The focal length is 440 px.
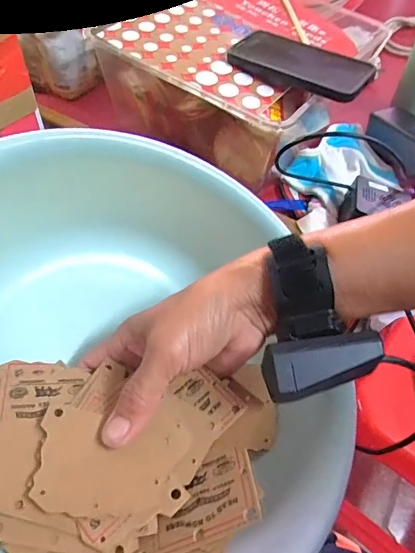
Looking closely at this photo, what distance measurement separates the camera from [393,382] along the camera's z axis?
0.714 metres

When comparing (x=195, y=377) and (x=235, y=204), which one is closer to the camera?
(x=195, y=377)

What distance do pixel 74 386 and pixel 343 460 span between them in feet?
0.590

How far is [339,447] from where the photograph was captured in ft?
0.961

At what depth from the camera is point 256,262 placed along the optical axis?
27.1 centimetres

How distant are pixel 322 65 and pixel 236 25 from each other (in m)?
0.157

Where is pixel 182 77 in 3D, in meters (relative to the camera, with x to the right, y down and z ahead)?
(-0.030, -0.233, 0.523)

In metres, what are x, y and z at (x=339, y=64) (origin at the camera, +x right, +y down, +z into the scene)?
(0.153, -0.246, 0.516)

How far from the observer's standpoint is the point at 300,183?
0.615m

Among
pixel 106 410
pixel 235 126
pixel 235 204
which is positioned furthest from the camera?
pixel 235 126

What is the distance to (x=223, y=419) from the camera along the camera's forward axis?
0.912ft

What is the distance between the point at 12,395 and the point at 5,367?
0.019 meters

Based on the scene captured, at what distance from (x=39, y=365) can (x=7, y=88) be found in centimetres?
32.3

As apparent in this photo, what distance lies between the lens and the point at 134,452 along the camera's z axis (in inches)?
10.26

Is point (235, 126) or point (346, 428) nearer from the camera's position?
point (346, 428)

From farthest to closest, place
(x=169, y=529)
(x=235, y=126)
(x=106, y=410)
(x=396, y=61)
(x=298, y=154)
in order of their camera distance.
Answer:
(x=396, y=61) → (x=298, y=154) → (x=235, y=126) → (x=106, y=410) → (x=169, y=529)

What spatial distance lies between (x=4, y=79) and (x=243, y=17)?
0.343 metres

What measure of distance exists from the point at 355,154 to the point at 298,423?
18.40 inches

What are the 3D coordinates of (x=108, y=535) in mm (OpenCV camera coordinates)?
(-54, 139, 240)

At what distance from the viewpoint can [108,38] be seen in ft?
1.795

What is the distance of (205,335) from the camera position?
259mm

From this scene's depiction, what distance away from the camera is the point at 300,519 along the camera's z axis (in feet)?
0.872

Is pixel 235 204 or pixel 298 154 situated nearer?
pixel 235 204
